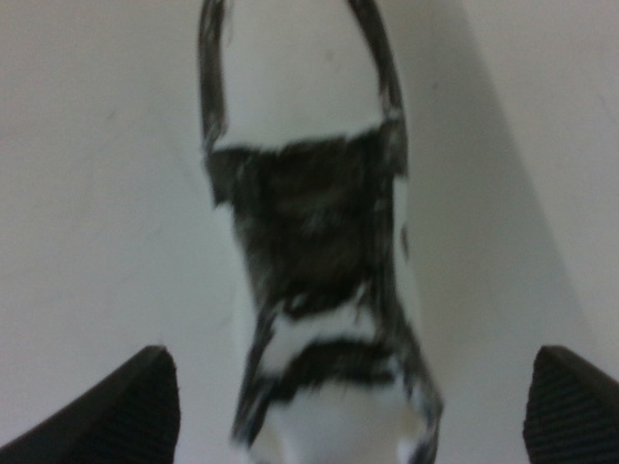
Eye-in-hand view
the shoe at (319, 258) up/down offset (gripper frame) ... up by 2.3 centimetres
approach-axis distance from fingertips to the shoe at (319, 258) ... 1.2 centimetres
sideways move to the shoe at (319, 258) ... left by 0.8 centimetres
